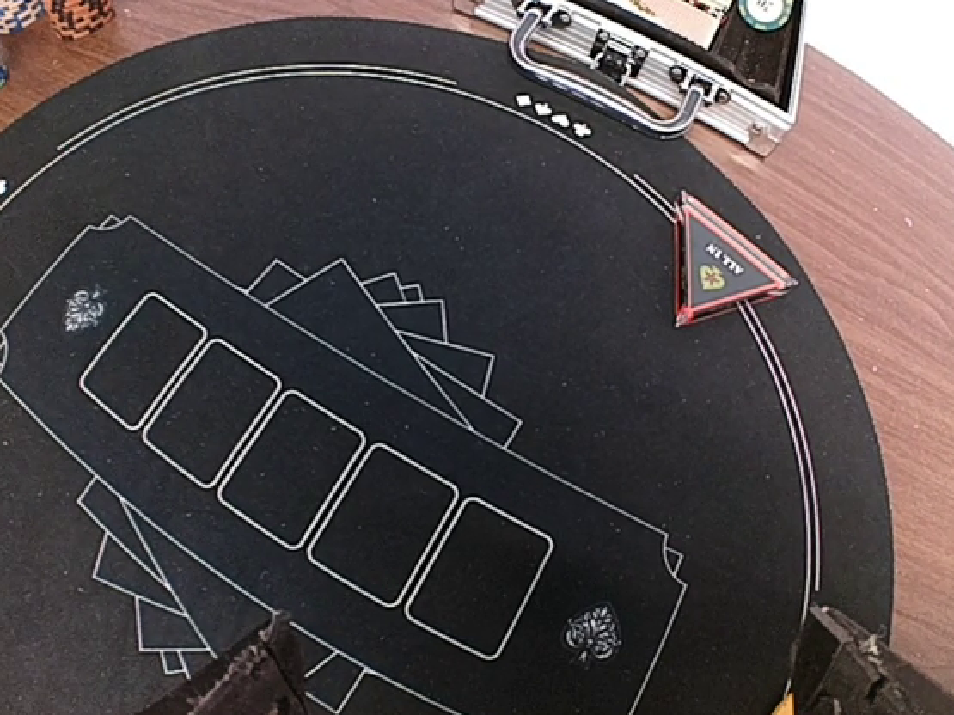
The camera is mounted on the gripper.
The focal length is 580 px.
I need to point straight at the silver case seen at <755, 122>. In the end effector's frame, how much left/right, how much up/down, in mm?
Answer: Go 113 millimeters right and 83 millimeters up.
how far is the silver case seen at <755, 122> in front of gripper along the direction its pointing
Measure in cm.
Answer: That'd be 25.2 centimeters.
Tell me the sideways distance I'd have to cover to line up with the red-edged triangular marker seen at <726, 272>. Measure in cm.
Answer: Should be 7.8 centimeters right.
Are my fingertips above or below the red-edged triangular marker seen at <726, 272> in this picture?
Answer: In the picture, the fingertips are below the red-edged triangular marker seen at <726, 272>.
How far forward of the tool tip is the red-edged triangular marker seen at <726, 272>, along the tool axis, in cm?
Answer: Something like 17.8 centimeters.
